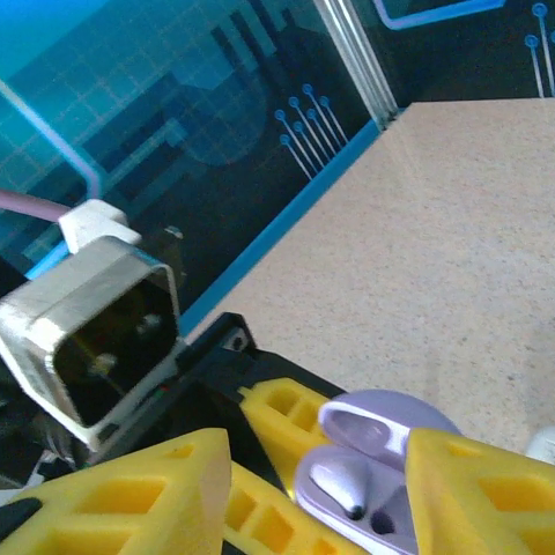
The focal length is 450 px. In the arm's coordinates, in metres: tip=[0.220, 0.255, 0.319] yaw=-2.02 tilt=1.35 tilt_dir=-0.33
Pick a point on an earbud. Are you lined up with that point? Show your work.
Earbud: at (340, 476)
Going straight down, the gripper lands at: (398, 525)
Error right in the picture ≈ -0.012 m
Error up in the picture ≈ 0.012 m
Picture right, in the arm's axes = (cos(yaw), sin(yaw)) = (cos(-2.02), sin(-2.02)) = (-0.434, -0.901)
Picture up, in the arm's axes = (-sin(yaw), cos(yaw)) = (0.901, -0.434)
Move = error right × picture right + error up × picture up = -0.012 × (-0.434, -0.901) + 0.012 × (0.901, -0.434) = (0.016, 0.006) m
Goal = tip + move = (0.220, 0.255) + (0.016, 0.006) = (0.236, 0.261) m
Length of the move = √(0.016² + 0.006²) = 0.017 m
Lined up (within 0.02 m)? 0.017 < 0.02, so yes
